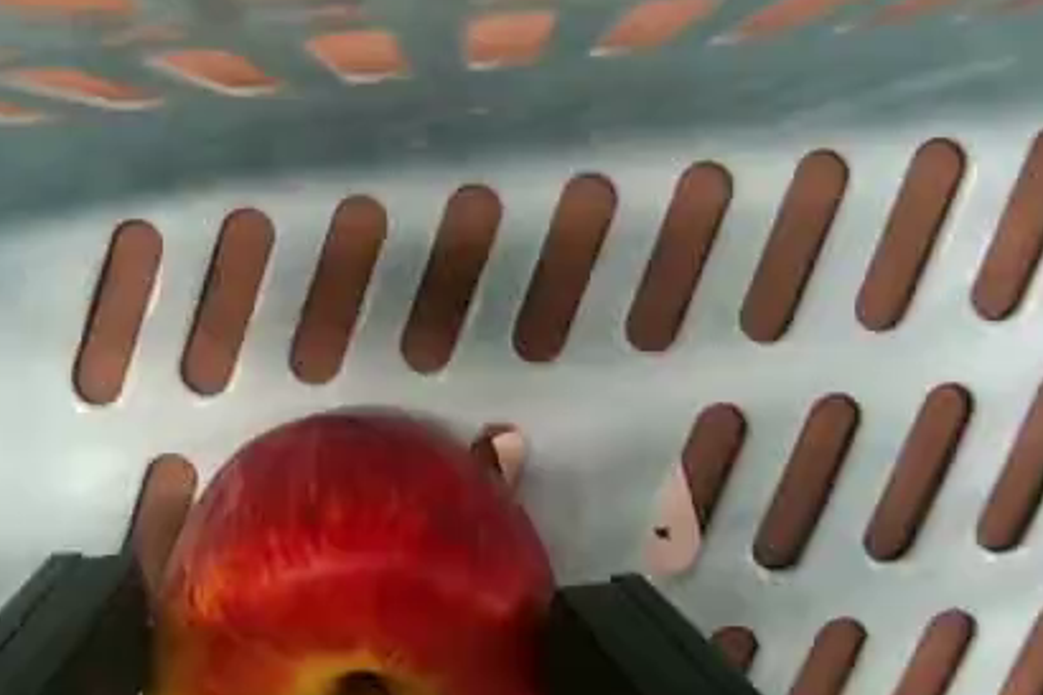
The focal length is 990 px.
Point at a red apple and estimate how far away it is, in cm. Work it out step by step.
Location: (347, 543)
Opposite edges: (153, 640), (535, 640)
Size in pixels = 535 - 153 = 382 px
True size ≈ 5.3 cm
Distance = focal length × true size / size in pixels = 990 × 5.3 / 382 = 13.7 cm
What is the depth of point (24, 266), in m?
0.191
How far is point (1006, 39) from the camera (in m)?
0.176
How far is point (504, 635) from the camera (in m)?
0.132
